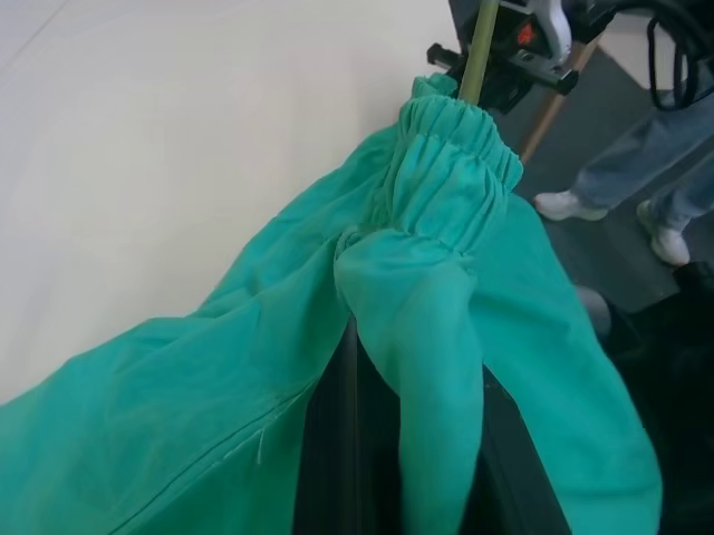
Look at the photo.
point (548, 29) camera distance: 25 centimeters.
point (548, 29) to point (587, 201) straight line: 118 centimeters.
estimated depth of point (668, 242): 126 centimeters.
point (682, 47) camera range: 27 centimeters.
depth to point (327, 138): 34 centimeters.
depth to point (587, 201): 128 centimeters.
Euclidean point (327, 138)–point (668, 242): 131 centimeters.
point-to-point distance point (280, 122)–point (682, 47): 27 centimeters.
